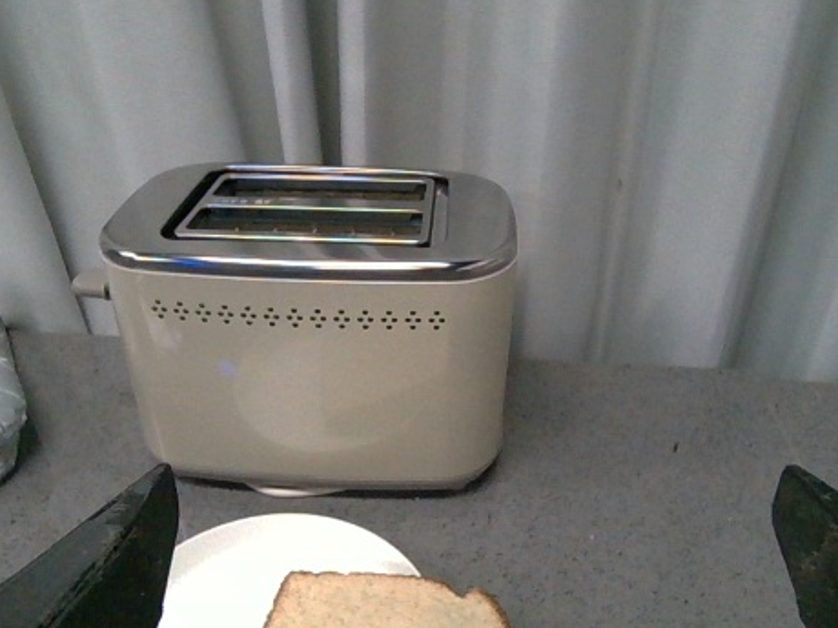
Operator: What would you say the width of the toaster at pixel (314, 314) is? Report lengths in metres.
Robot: 0.24 m
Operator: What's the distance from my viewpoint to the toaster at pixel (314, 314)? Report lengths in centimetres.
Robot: 41 cm
